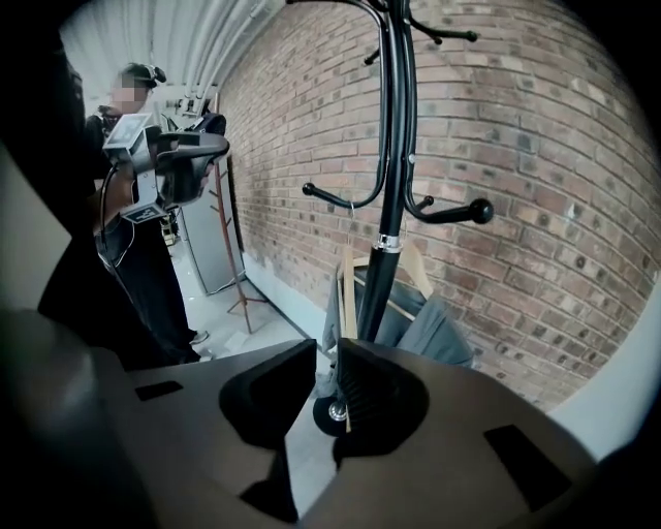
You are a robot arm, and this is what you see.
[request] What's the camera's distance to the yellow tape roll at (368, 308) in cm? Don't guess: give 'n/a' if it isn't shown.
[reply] n/a
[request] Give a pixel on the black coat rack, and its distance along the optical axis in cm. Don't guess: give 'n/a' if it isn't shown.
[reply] (395, 156), 17.8 centimetres
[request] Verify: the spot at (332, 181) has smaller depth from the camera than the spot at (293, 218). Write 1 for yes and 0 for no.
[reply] 1
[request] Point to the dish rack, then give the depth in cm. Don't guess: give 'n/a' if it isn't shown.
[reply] n/a
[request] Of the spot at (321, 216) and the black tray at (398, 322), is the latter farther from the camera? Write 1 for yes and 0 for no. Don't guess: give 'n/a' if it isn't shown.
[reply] n/a
